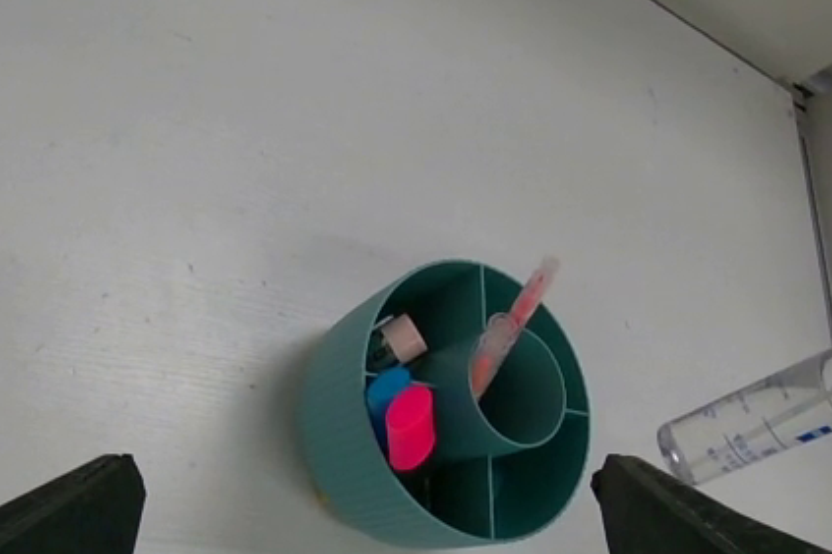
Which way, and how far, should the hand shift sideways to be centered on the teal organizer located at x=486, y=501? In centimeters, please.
It comes to 5.0 centimeters to the right.
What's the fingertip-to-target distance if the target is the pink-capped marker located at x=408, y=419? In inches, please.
The fingertips are 7.4 inches from the pink-capped marker located at x=408, y=419.
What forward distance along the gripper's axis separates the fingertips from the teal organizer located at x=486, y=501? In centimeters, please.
11.3 centimeters from the fingertips.
